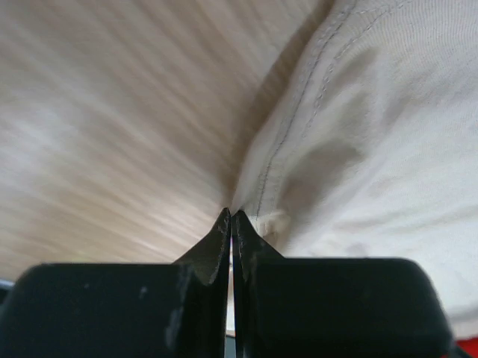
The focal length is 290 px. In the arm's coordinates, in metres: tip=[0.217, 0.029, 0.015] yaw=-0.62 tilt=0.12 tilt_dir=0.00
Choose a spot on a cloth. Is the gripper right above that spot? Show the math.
Cloth: at (361, 168)
Spot straight below the gripper: (232, 207)
Offset right in the image ≈ 0.067 m
Offset up in the image ≈ 0.017 m
Image right, in the arm's axes = (cos(yaw), sin(yaw)) = (cos(-0.62), sin(-0.62)) = (0.814, -0.581)
Image up, in the arm's axes = (-sin(yaw), cos(yaw)) = (0.581, 0.814)
Move = offset right * image right + offset up * image up = 0.067 * (0.814, -0.581) + 0.017 * (0.581, 0.814) = (0.064, -0.025) m
Goal = tip + move = (0.217, 0.029) + (0.064, -0.025) = (0.281, 0.004) m
Length of the move = sqrt(0.064^2 + (-0.025)^2) = 0.069 m
Lined up (within 0.02 m)? 0.069 >= 0.02, so no
